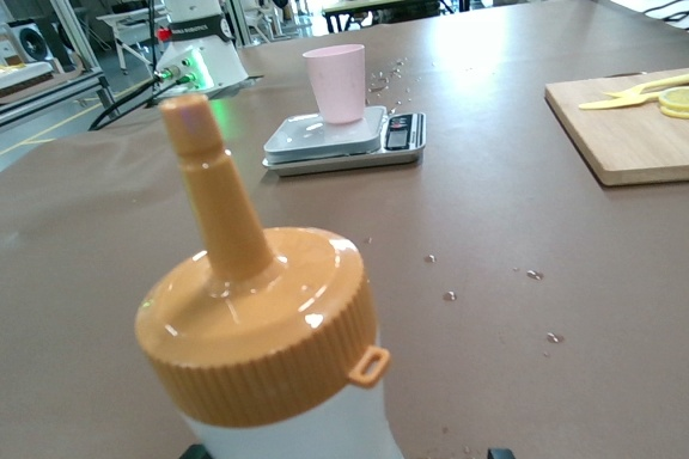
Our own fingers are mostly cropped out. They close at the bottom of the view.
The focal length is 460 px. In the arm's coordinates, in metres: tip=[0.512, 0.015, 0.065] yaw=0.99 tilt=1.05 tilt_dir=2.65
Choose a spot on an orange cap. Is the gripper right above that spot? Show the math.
Orange cap: pixel (258, 328)
Going straight down, the gripper lands at: (355, 457)
Offset right in the picture ≈ 0.000 m
Offset up in the picture ≈ -0.031 m (measured in the arm's xy plane; from this camera angle, the point appears above the landing spot)
Picture right, in the arm's axes = (cos(yaw), sin(yaw)) = (cos(0.99), sin(0.99)) = (0.549, 0.836)
Picture up, in the arm's axes = (-sin(yaw), cos(yaw)) = (-0.836, 0.549)
Move = offset right × picture right + offset up × picture up = 0.000 × (0.549, 0.836) + (-0.031) × (-0.836, 0.549) = (0.026, -0.017) m
New position = tip + move = (0.512, 0.015) + (0.026, -0.017) = (0.538, -0.002) m
Distance to move = √(0.026² + (-0.017)²) = 0.031 m
Lined up (within 0.02 m)? 0.031 ≥ 0.02, so no
